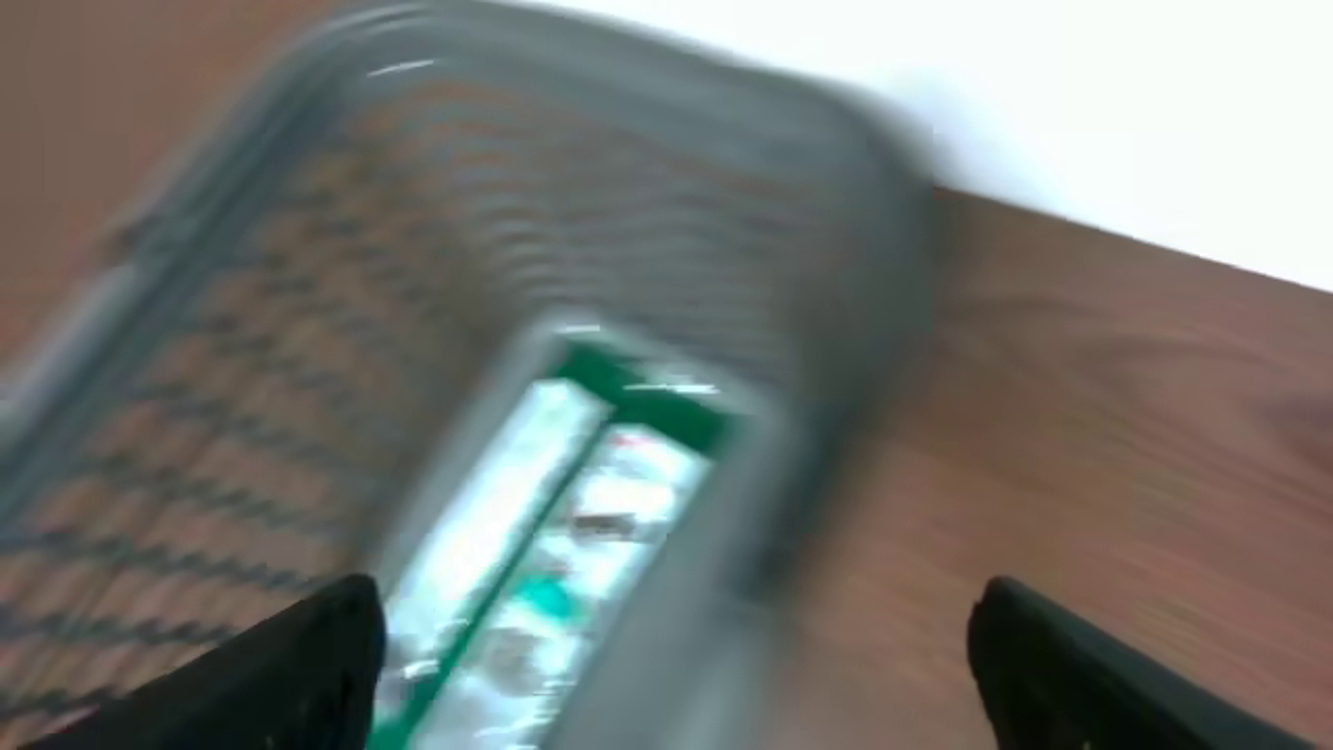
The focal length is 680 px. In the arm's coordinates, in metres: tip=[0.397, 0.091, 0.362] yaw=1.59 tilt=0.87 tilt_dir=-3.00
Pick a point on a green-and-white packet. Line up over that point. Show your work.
Green-and-white packet: pixel (563, 519)
Spot straight below the gripper: (749, 653)
Gap right in the picture ≈ -0.118 m
Gap up in the picture ≈ 0.080 m
Picture right, in the arm's axes = (cos(yaw), sin(yaw)) = (cos(1.59), sin(1.59)) = (-0.019, 1.000)
Picture up, in the arm's axes = (-sin(yaw), cos(yaw)) = (-1.000, -0.019)
Move = gap right × picture right + gap up × picture up = -0.118 × (-0.019, 1.000) + 0.080 × (-1.000, -0.019) = (-0.078, -0.120) m
Target = tip + move = (0.397, 0.091) + (-0.078, -0.120) = (0.319, -0.029) m
Length of the move = √((-0.078)² + (-0.120)²) = 0.143 m
Lined up already (within 0.02 m)? 0.143 ≥ 0.02, so no
